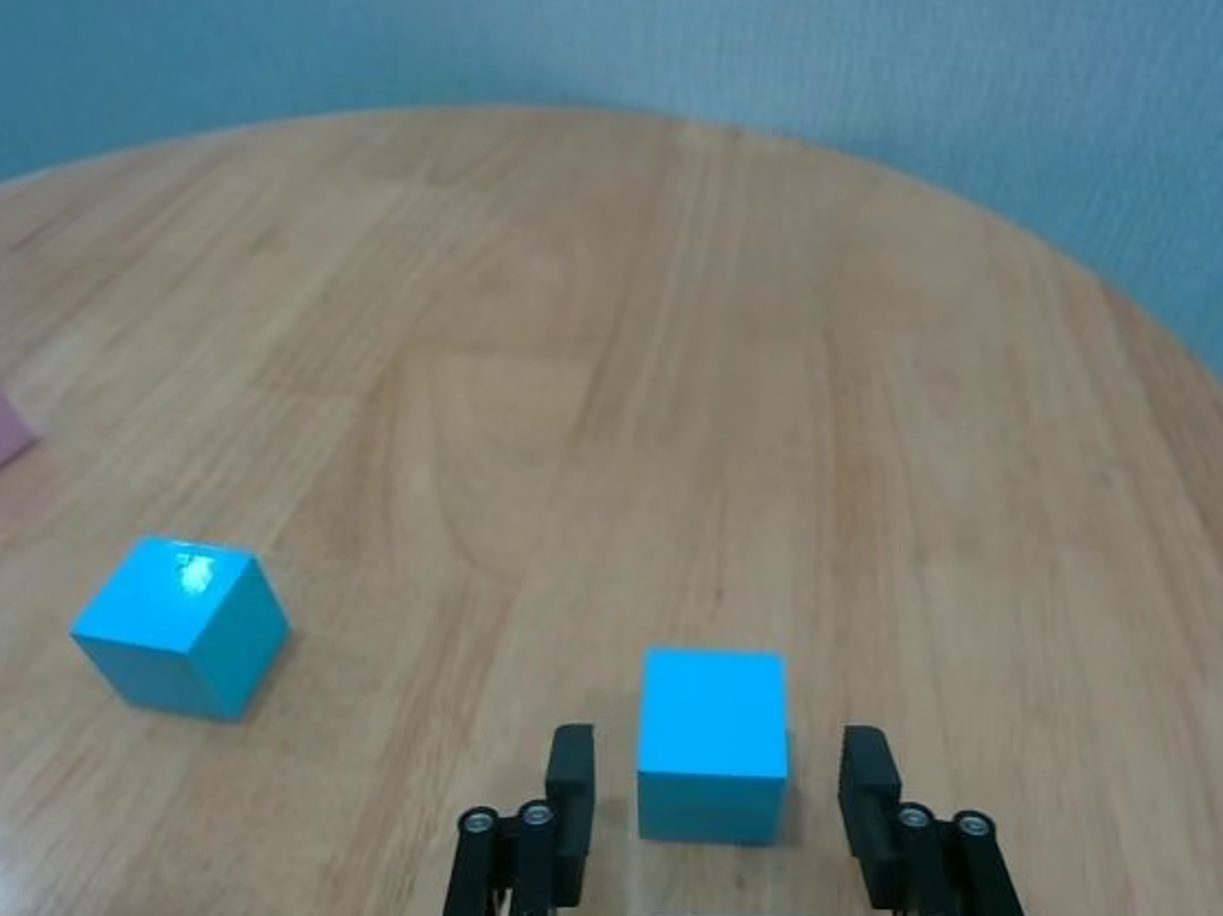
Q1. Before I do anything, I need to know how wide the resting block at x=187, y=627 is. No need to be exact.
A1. 42 millimeters

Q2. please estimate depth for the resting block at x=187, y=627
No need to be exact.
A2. 195 millimeters

